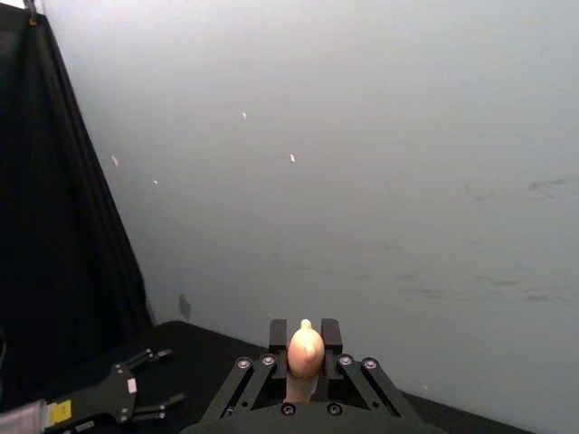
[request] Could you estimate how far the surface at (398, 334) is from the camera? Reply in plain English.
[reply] The depth of the surface at (398, 334) is 495 millimeters.
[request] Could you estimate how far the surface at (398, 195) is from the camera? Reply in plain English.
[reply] The depth of the surface at (398, 195) is 438 millimeters.
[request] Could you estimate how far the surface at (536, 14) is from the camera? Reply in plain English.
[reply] The depth of the surface at (536, 14) is 305 millimeters.
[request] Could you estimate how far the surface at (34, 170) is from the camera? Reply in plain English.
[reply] The depth of the surface at (34, 170) is 907 millimeters.
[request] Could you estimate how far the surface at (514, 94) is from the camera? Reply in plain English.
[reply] The depth of the surface at (514, 94) is 331 millimeters.
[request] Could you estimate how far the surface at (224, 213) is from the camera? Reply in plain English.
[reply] The depth of the surface at (224, 213) is 683 millimeters.
